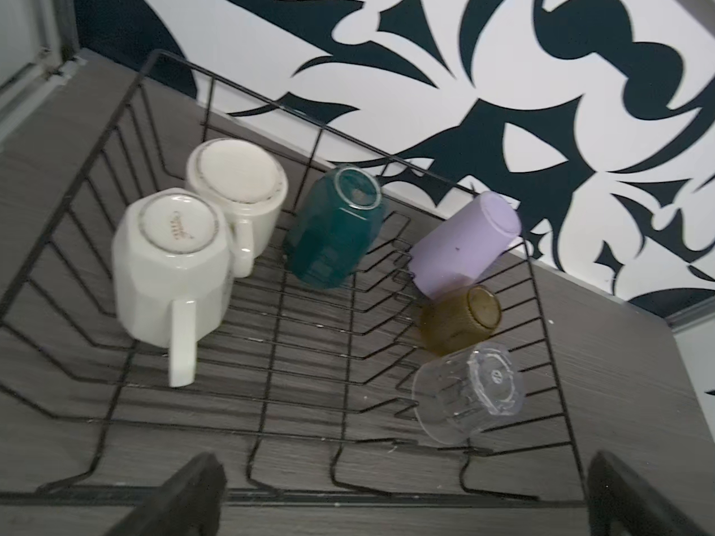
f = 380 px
If the lens is focused on the white mug at column 170, row 270, should I tell the photographer to turn the focus nearer or farther to sharpen the teal mug at column 333, row 228? farther
If the arm must grab whichever item is horizontally nearer the right edge of the image, which does it take, the teal mug at column 333, row 228 or the white mug at column 170, row 270? the teal mug
Numbering the items starting from the image's left edge, which gets number 1, the white mug at column 170, row 270 or the teal mug at column 333, row 228? the white mug
To slide the cream mug at column 235, row 189 toward the centre of the photo, which side of it should you push on, right or left? left
If the gripper is at the image centre, which way, left or right, must it move in the image to reach the cream mug at column 235, row 189? left
